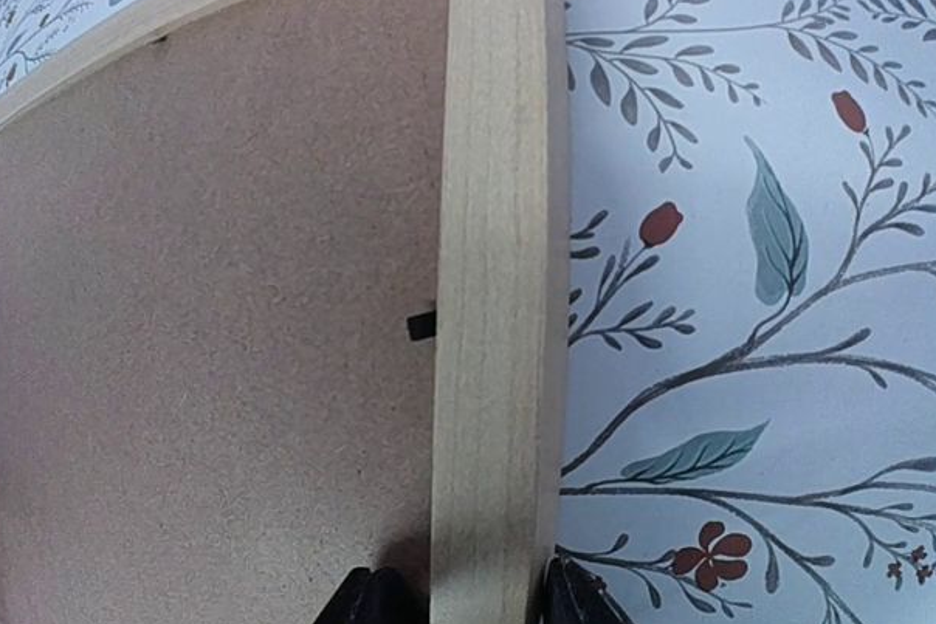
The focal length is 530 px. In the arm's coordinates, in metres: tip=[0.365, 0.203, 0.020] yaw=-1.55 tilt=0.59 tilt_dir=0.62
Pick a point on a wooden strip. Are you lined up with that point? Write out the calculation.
Wooden strip: at (504, 205)
Where the gripper would land: (464, 589)
Offset right in the picture ≈ 0.011 m
Offset up in the picture ≈ 0.070 m
Picture right, in the arm's axes = (cos(yaw), sin(yaw)) = (cos(-1.55), sin(-1.55)) = (0.021, -1.000)
Picture up, in the arm's axes = (-sin(yaw), cos(yaw)) = (1.000, 0.021)
Move = offset right × picture right + offset up × picture up = 0.011 × (0.021, -1.000) + 0.070 × (1.000, 0.021) = (0.070, -0.010) m
Target = tip + move = (0.365, 0.203) + (0.070, -0.010) = (0.435, 0.193) m
Length of the move = √(0.070² + (-0.010)²) = 0.071 m
Lined up (within 0.02 m)? 0.071 ≥ 0.02, so no
